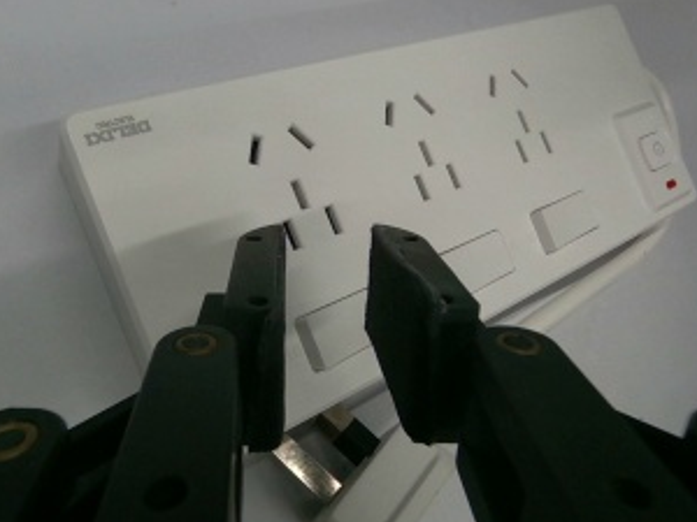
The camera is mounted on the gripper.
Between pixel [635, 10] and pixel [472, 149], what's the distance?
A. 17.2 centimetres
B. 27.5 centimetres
A
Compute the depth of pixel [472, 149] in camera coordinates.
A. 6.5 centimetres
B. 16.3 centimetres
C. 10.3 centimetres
B
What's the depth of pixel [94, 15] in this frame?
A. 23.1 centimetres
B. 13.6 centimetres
B
